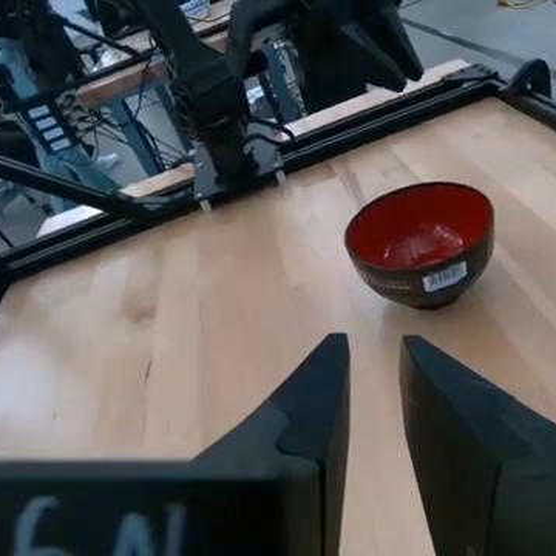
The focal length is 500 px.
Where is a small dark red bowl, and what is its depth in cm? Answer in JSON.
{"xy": [419, 233], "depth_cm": 42.6}
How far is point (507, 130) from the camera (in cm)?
60.3
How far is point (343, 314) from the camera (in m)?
0.43
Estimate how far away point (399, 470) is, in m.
0.30
